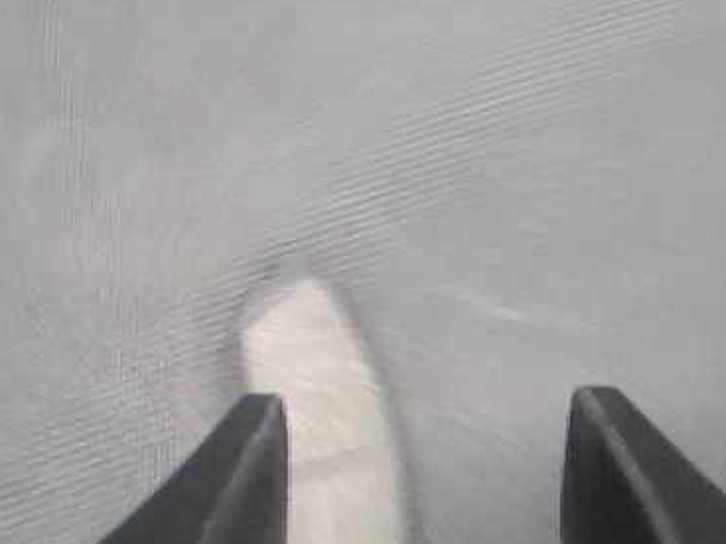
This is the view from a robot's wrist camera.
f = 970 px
The distance from the camera to the surface at (x=707, y=200) is 30.5 centimetres.
The estimated depth of the surface at (x=419, y=75) from the camera is 30.4 centimetres.
The surface at (x=283, y=16) lies at roughly 30.4 centimetres from the camera.
The camera is separated from the surface at (x=93, y=298) by 28.8 centimetres.
The distance from the camera to the surface at (x=427, y=239) is 29.8 centimetres.
From the look of it, the surface at (x=573, y=261) is 29.9 centimetres from the camera.
